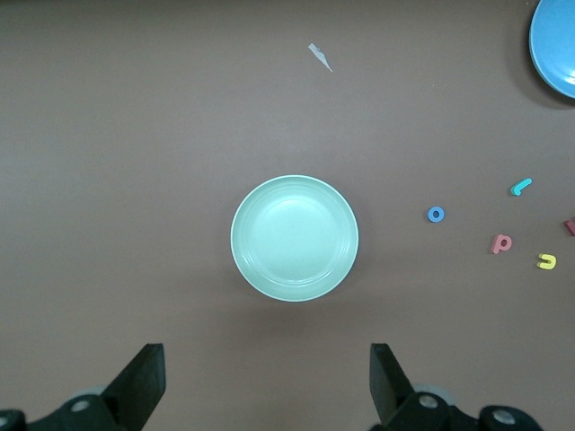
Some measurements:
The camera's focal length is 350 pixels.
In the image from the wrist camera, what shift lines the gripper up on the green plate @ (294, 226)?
right: 0.6 inches, then up: 0.6 inches
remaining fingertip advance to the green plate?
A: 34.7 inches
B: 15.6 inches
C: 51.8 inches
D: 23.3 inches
B
